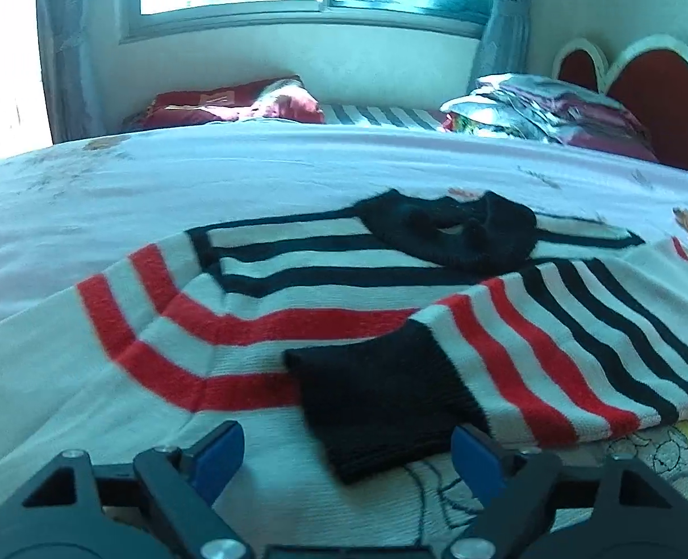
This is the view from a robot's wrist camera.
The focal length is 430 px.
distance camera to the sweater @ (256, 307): 232 millimetres
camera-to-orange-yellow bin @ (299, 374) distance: no orange-yellow bin in view
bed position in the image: (246, 171)
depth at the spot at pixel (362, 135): 493 millimetres
